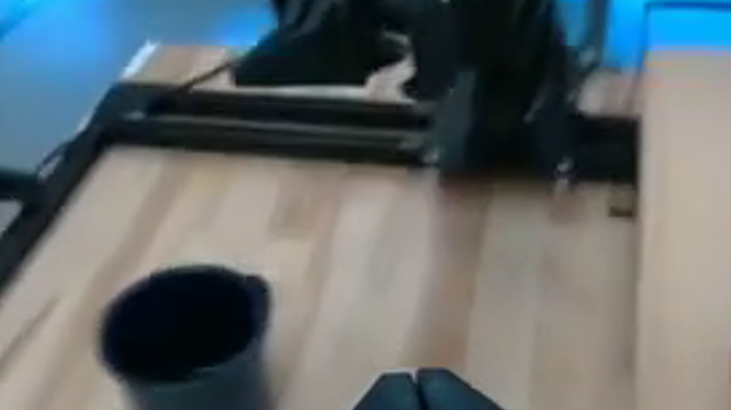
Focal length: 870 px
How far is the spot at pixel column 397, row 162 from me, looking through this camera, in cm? 77.1 centimetres
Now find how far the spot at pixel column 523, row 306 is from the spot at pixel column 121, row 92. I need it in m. 0.455 metres
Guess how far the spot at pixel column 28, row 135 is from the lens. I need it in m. 2.403 metres
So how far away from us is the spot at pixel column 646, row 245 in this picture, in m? 0.456 metres
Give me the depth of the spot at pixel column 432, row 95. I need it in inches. 19.9 inches
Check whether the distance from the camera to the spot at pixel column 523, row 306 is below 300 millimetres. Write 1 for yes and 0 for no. 0
